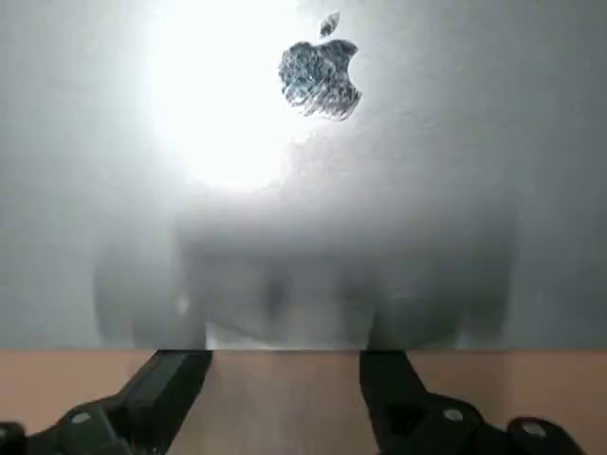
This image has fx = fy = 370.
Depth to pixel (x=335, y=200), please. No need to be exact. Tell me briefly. Somewhere near 12 centimeters.
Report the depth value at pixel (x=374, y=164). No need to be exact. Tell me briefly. Depth: 12 centimeters.
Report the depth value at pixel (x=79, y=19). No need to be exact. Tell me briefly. 11 centimeters.
